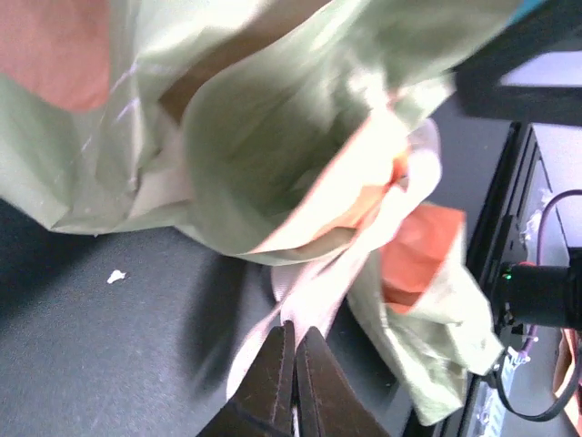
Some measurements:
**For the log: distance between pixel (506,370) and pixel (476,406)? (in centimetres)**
8.1 cm

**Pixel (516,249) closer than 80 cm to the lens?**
yes

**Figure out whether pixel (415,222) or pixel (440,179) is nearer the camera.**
pixel (415,222)

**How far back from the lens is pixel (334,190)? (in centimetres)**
11.1 cm

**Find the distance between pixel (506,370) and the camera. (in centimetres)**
38.6 cm

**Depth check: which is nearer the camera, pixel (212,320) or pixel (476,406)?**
pixel (212,320)

